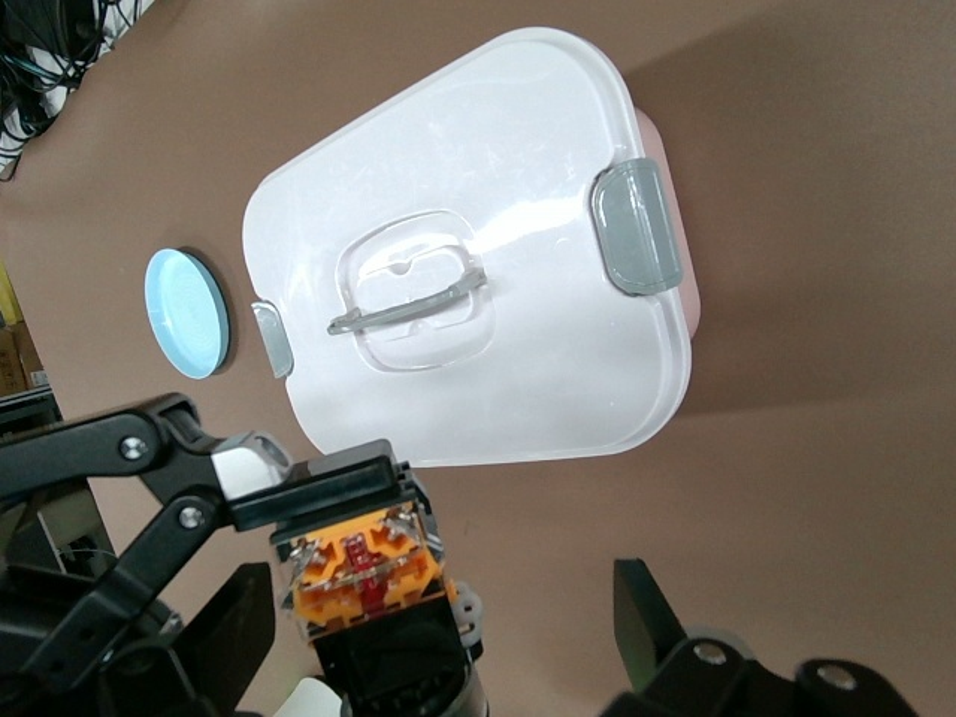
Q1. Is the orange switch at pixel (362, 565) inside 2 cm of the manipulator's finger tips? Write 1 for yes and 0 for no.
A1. 0

